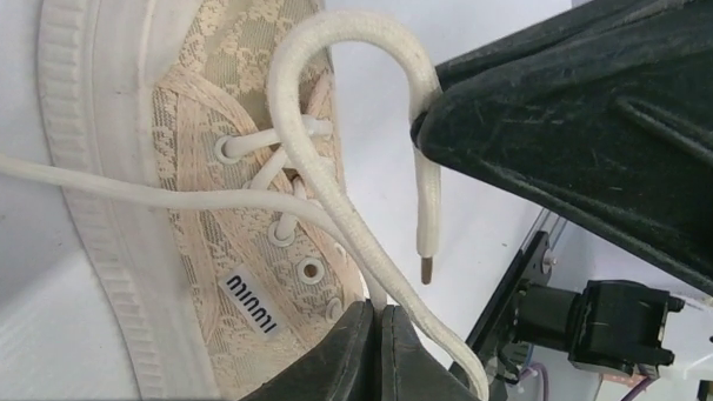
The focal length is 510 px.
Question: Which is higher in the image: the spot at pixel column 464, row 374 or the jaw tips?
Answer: the jaw tips

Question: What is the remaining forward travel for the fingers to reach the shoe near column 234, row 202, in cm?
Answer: 3.2

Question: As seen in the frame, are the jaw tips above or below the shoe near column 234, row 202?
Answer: below

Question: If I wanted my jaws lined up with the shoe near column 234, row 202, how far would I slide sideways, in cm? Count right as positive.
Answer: -4.7

